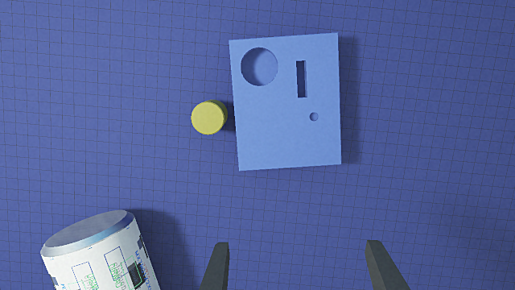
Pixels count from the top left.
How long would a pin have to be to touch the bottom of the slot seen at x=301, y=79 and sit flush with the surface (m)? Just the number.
0.011
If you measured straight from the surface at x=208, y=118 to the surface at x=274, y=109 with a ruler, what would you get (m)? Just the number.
0.049
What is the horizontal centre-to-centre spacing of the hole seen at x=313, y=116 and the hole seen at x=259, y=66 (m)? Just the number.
0.053
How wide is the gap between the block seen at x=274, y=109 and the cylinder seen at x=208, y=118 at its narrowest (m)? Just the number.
0.007
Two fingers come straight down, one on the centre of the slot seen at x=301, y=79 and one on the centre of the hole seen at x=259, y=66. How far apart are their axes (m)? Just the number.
0.032
